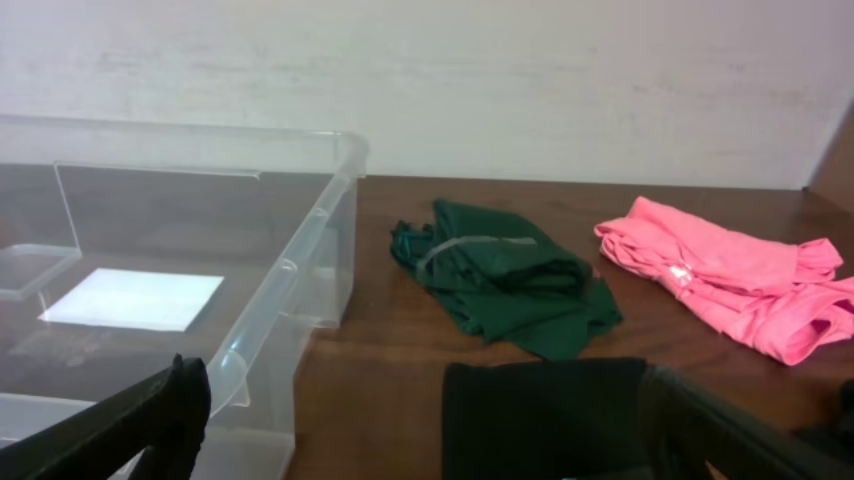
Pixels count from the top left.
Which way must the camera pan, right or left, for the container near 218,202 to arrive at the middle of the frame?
Left

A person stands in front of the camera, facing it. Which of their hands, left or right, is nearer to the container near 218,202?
Right

